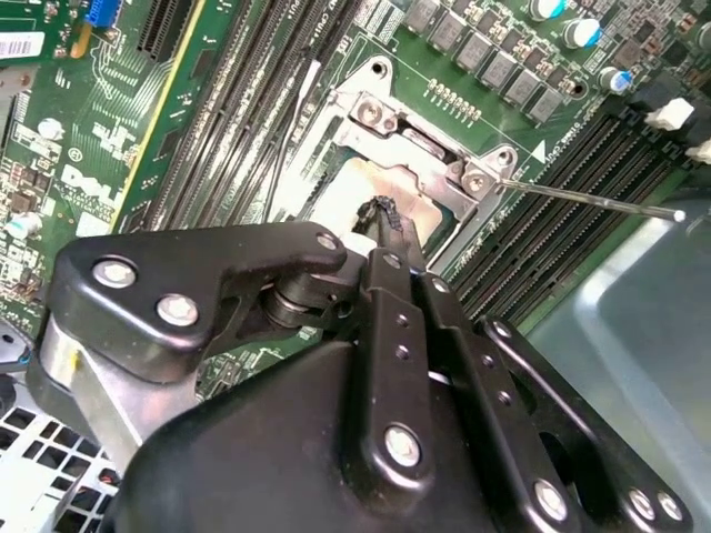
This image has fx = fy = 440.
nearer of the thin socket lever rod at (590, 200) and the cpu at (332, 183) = the thin socket lever rod
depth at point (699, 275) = 14.8 centimeters
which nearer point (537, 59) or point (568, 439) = point (568, 439)
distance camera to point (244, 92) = 15.4 centimeters
